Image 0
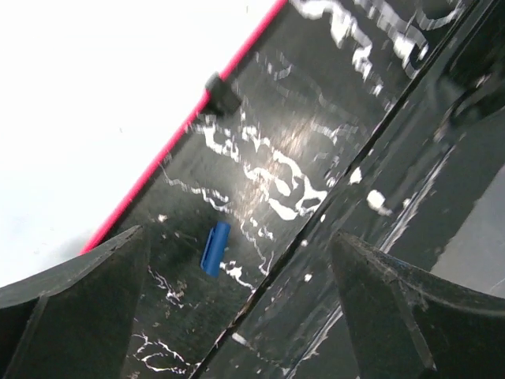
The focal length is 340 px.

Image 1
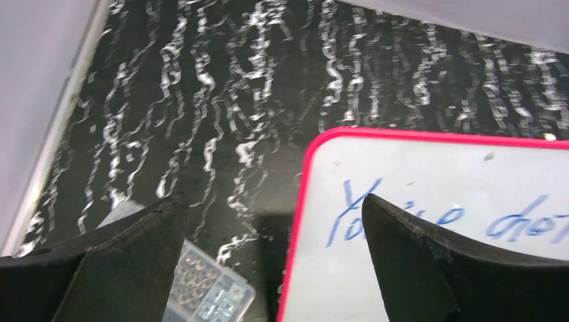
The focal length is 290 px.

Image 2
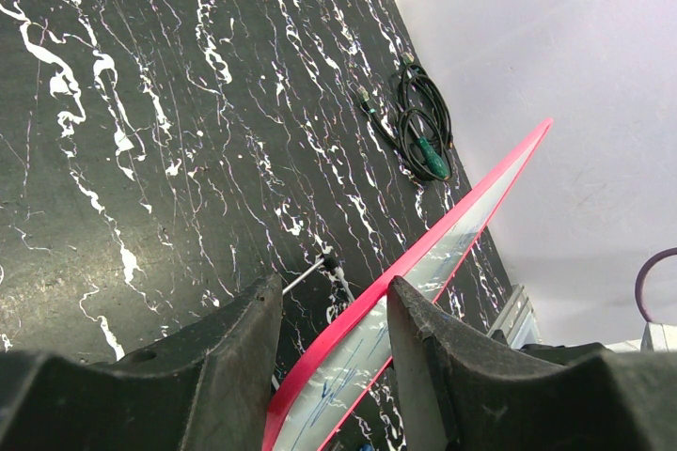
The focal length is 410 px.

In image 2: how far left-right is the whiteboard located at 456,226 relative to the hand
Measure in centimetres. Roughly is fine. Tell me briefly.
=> Roughly 6 cm right for the whiteboard located at 456,226.
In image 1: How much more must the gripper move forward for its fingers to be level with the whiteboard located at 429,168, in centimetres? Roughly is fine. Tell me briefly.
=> Around 6 cm to go.
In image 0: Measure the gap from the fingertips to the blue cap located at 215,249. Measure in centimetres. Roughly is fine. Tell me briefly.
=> 12 cm.
